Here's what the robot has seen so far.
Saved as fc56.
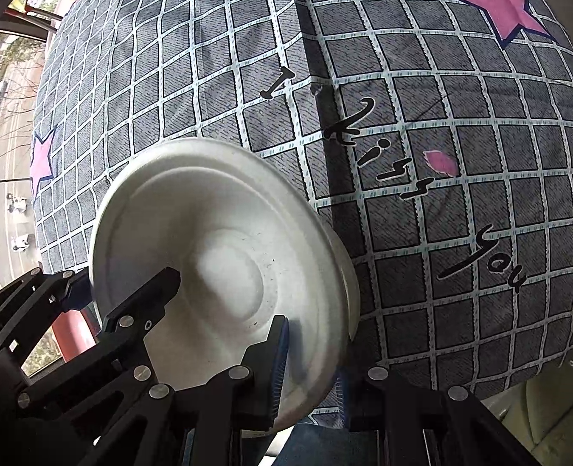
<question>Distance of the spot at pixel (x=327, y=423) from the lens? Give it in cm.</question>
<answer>22.0 cm.</answer>
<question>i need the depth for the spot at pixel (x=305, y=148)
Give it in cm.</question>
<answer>Depth: 19.7 cm.</answer>
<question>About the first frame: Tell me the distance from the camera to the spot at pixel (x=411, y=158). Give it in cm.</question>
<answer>Around 18.3 cm.</answer>
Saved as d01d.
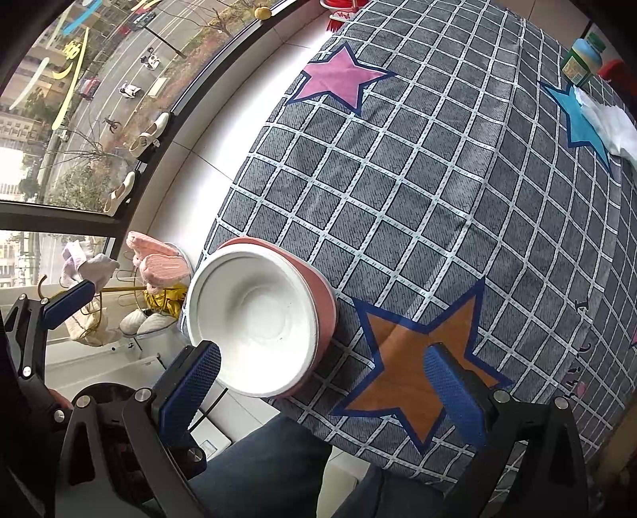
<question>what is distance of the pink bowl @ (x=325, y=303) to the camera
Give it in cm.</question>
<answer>18.7 cm.</answer>
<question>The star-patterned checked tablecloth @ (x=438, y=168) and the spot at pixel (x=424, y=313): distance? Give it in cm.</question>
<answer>Straight line: 14.2 cm.</answer>
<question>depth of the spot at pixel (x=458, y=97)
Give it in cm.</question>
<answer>I'd estimate 19.1 cm.</answer>
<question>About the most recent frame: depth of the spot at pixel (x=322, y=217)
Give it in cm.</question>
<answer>Its depth is about 23.8 cm.</answer>
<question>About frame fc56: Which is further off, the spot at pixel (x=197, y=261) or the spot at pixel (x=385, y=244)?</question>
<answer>Looks like the spot at pixel (x=385, y=244).</answer>
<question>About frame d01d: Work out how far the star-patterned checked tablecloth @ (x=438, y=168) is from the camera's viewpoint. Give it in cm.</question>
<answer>20.5 cm, roughly.</answer>
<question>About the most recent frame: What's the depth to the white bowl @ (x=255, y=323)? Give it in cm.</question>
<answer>Roughly 22.7 cm.</answer>
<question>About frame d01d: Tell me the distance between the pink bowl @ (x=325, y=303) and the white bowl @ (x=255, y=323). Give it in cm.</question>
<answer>8.1 cm or so.</answer>
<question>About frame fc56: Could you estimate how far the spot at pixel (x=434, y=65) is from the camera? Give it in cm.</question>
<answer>Roughly 16.3 cm from the viewpoint.</answer>
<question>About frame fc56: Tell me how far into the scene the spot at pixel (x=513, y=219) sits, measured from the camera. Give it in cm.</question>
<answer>Depth: 16.2 cm.</answer>
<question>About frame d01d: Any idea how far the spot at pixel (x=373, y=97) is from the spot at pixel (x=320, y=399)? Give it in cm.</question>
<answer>The distance is about 33.6 cm.</answer>
